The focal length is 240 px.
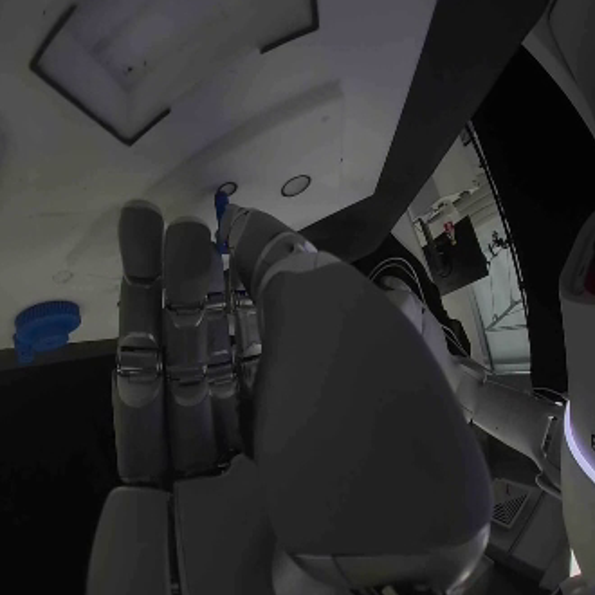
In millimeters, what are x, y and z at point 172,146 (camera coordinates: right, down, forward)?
(-55, -54, 91)

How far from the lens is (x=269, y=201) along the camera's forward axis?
17.1 cm

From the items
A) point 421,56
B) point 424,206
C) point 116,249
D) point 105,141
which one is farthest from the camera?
point 424,206

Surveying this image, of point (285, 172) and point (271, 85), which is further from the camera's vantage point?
point (285, 172)

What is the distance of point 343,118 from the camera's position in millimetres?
121

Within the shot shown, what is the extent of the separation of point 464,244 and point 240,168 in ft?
5.66

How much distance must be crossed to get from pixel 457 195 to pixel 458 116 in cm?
156.7

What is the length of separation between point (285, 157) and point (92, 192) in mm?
103

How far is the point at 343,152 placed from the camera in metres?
0.15

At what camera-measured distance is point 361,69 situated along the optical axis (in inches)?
3.66

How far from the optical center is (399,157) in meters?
0.20

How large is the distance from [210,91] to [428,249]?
1.81 meters

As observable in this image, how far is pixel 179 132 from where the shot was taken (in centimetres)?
8.7

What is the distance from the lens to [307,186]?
0.17m

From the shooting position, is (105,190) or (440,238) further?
(440,238)

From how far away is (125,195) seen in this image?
0.10 meters

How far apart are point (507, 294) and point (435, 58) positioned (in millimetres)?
3604

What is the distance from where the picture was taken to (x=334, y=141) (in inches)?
5.44

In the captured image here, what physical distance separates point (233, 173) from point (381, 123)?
0.10 meters

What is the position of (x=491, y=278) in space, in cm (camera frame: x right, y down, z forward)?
(258.9, -22.3, 264.5)

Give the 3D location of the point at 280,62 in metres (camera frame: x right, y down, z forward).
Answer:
(-0.006, -0.071, 0.076)

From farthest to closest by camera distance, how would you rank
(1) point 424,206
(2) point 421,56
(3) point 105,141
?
(1) point 424,206 → (2) point 421,56 → (3) point 105,141

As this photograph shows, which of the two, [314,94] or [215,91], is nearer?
[215,91]
